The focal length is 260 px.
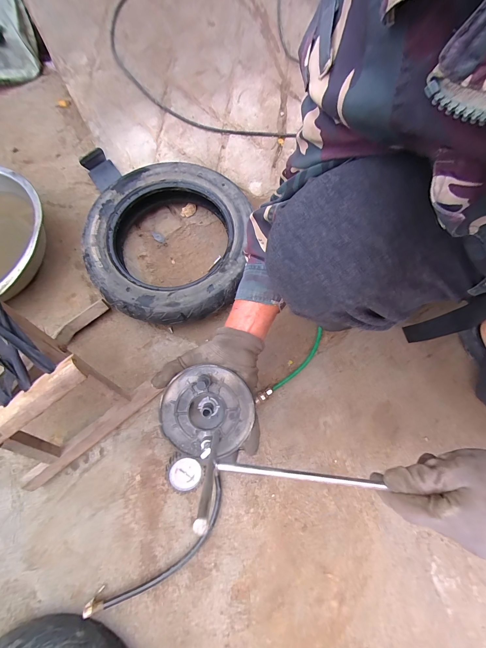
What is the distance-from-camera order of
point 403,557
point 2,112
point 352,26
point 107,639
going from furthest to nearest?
point 2,112 → point 403,557 → point 107,639 → point 352,26

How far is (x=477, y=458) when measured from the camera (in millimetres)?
240

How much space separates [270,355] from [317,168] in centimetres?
38.3

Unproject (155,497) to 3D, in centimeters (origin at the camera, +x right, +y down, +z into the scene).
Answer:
(-16.8, 33.4, 49.7)

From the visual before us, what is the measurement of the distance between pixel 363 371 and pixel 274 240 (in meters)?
0.434

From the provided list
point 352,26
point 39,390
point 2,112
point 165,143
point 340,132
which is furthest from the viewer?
point 2,112

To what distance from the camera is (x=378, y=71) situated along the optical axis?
0.158 m

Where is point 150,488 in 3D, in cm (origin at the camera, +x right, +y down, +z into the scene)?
(-17.9, 31.8, 50.0)

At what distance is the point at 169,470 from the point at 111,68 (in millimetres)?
1008

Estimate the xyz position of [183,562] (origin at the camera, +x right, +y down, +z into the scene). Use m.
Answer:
(-0.108, 0.432, 0.468)

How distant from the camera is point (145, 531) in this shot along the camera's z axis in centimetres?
48.6

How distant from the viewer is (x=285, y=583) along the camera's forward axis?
476mm

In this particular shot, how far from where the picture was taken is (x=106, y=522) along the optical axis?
0.489 m

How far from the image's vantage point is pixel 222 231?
664 mm

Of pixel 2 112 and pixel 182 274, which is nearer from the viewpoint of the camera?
pixel 182 274

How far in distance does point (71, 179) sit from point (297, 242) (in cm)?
77.0

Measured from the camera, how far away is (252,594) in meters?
0.467

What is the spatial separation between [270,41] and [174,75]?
30.1cm

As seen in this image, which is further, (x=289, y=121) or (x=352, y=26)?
(x=289, y=121)

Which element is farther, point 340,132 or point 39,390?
point 39,390

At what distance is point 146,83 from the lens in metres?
0.716

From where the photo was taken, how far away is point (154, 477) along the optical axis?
50.4 centimetres

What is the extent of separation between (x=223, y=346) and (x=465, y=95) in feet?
1.018
